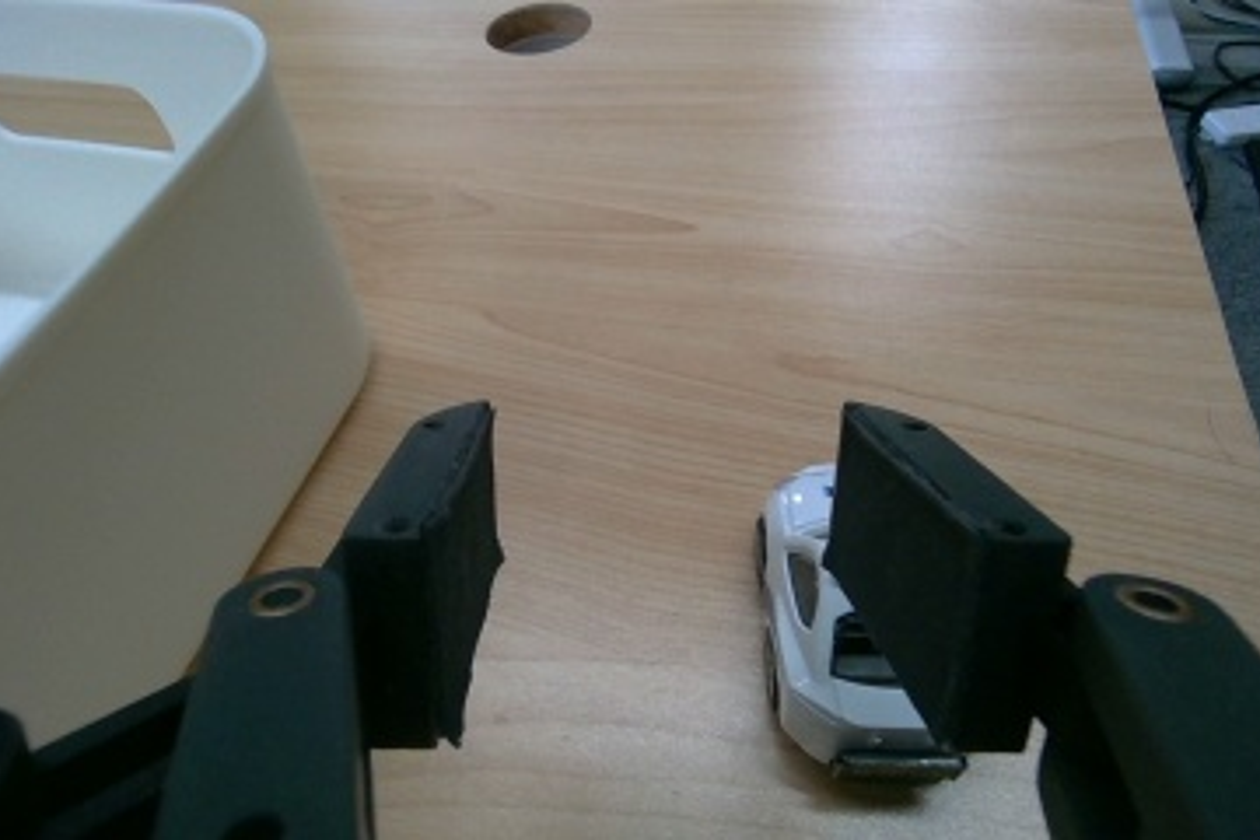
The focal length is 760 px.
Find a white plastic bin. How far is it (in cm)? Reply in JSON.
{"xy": [113, 351], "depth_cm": 12.7}
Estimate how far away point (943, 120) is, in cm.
27.5
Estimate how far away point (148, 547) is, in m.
0.148
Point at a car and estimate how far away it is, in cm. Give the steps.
Position in the image: (841, 705)
Opposite edges: (766, 505), (887, 777)
Size in pixels = √((887 - 766)² + (777 - 505)²) = 298 px
Physical size ≈ 5.6 cm
Depth = focal length · physical size / size in pixels = 760 · 5.6 / 298 = 14.3 cm
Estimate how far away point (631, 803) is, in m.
0.149
